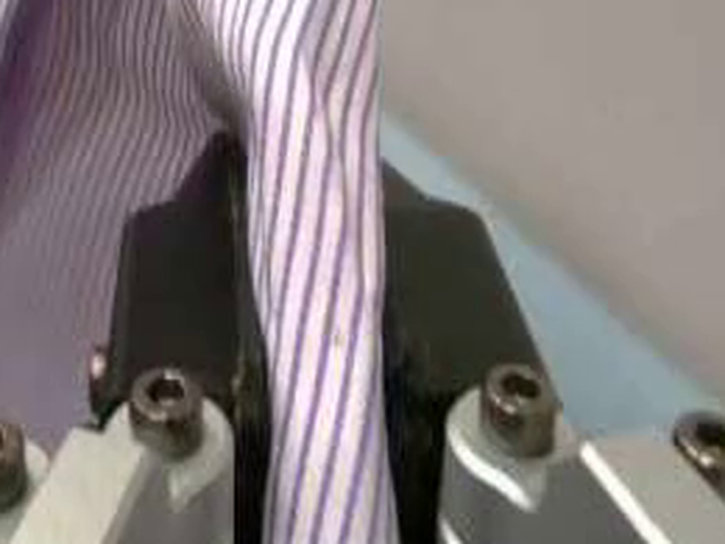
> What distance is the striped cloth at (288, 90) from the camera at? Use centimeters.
11.4 cm
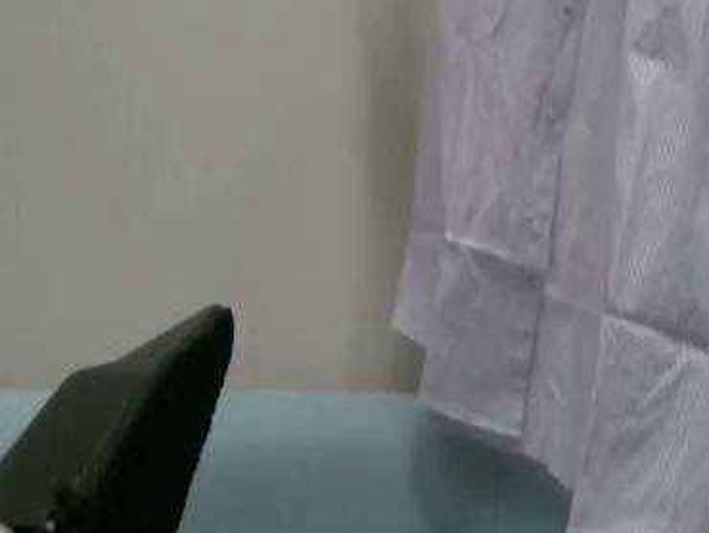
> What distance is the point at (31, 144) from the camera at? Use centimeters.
56.7 cm
